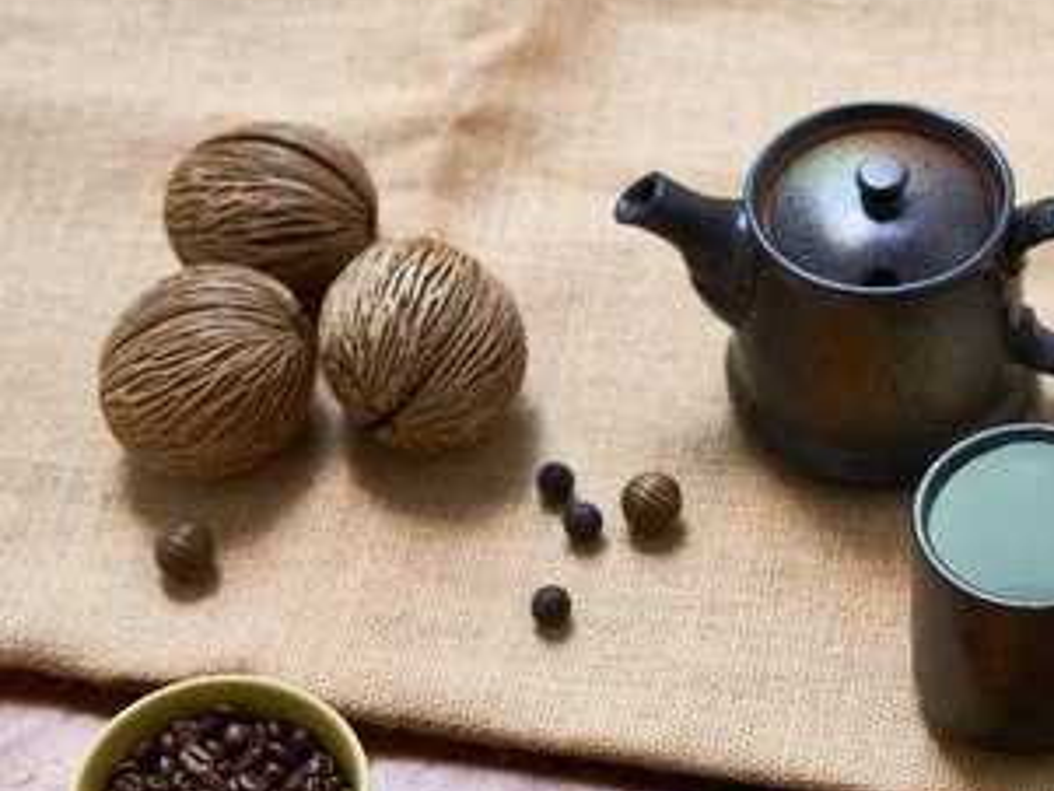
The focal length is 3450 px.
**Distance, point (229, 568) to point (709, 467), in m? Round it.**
0.2m

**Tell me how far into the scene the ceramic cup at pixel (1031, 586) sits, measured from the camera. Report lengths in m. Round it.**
1.2m

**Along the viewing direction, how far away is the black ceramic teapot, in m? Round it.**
1.2m

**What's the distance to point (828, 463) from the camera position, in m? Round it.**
1.3m

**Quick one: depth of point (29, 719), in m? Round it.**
1.3m

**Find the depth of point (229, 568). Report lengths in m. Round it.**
1.3m

